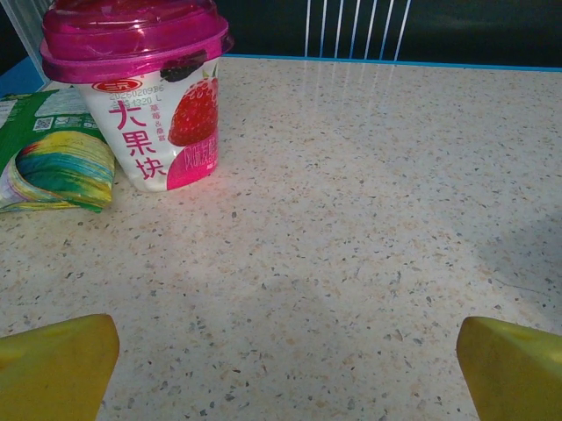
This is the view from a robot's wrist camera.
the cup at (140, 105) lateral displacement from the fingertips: 7.9 cm to the left.
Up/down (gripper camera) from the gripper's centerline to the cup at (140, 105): Up.
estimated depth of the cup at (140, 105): 18.2 cm.
